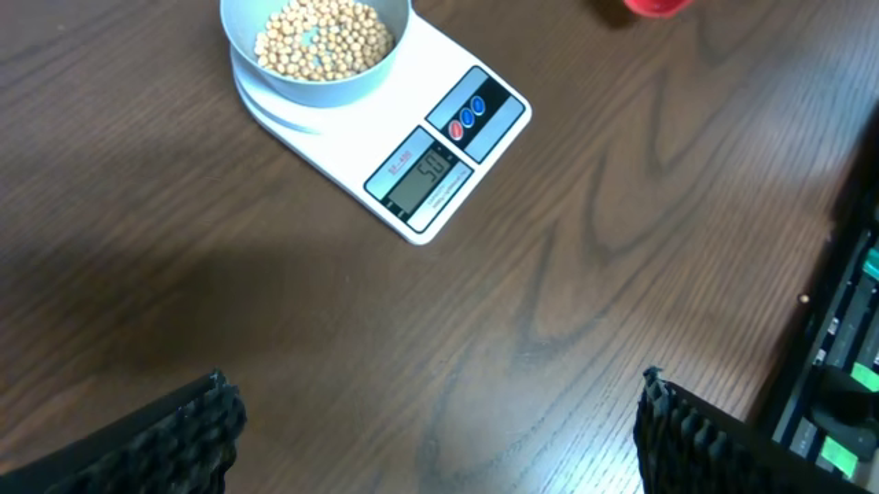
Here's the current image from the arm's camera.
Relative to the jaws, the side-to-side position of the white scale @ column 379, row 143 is five centimetres left.
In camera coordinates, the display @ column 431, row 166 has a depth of thirty-four centimetres.
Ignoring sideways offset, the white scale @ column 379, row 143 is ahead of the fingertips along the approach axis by twenty-six centimetres.
